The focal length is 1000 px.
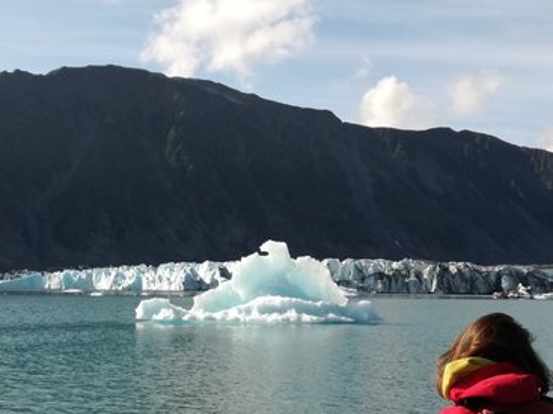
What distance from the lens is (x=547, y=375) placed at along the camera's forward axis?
6677mm

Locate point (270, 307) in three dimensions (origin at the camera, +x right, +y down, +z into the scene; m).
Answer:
(-0.41, 6.81, 66.69)

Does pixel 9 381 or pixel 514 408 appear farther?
pixel 9 381

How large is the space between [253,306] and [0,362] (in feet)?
92.5

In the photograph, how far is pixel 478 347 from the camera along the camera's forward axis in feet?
21.2

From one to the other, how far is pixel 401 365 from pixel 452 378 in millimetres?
34498

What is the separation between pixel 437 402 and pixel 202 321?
41612 millimetres

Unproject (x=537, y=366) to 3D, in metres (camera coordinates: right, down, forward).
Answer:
(1.70, 1.05, 6.56)

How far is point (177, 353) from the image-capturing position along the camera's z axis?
45113 millimetres

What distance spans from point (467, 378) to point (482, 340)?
270 mm

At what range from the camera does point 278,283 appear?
69.1 metres

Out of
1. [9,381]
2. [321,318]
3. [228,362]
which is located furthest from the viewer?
[321,318]

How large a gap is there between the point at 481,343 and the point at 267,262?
60.2 metres

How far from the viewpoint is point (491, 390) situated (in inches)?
243

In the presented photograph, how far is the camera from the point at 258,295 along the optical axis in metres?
69.2

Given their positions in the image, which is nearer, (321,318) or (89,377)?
(89,377)

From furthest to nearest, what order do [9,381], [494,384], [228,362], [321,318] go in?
[321,318], [228,362], [9,381], [494,384]

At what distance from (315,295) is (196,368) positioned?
3100 cm

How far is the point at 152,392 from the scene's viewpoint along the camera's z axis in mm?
30765

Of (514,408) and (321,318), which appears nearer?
(514,408)

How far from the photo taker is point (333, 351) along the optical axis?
46529 millimetres

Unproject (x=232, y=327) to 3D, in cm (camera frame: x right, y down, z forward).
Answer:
(-285, 788, 6455)

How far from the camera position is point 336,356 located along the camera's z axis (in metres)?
44.3
